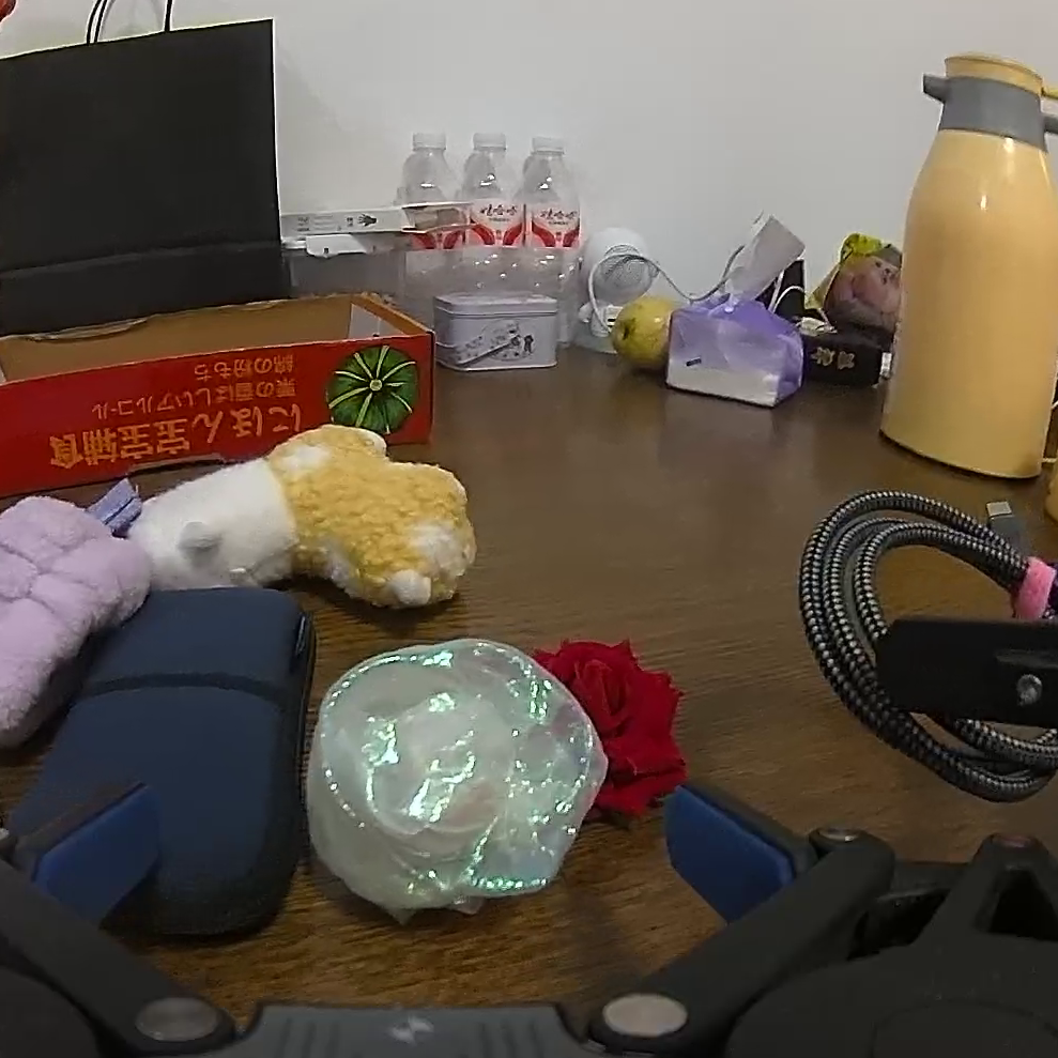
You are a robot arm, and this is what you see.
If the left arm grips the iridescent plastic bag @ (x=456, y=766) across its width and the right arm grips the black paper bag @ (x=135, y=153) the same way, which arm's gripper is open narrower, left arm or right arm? left arm
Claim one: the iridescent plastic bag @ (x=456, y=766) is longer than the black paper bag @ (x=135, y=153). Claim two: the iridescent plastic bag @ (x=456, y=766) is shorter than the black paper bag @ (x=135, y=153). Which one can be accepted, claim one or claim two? claim two
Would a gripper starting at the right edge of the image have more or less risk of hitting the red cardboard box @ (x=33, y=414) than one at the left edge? less
